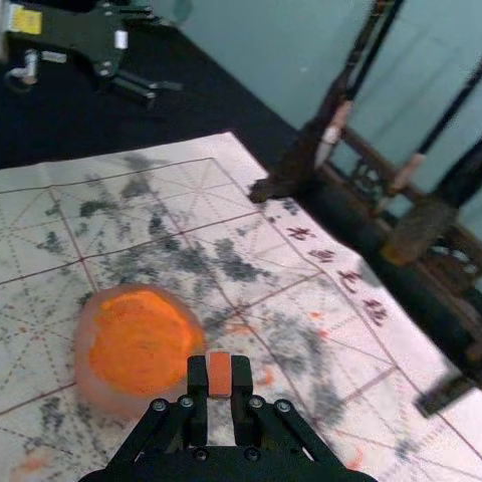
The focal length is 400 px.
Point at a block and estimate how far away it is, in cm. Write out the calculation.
Position in the image: (221, 373)
Edges: (218, 350), (218, 398)
Size in the image = 398 − 350 = 48 px
Physical size ≈ 1.7 cm
Depth = focal length × physical size / size in the image = 400 × 1.7 / 48 = 14.2 cm
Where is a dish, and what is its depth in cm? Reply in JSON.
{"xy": [140, 342], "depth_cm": 27.9}
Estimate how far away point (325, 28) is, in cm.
49.0
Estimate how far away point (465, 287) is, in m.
0.300
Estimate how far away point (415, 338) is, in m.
0.344
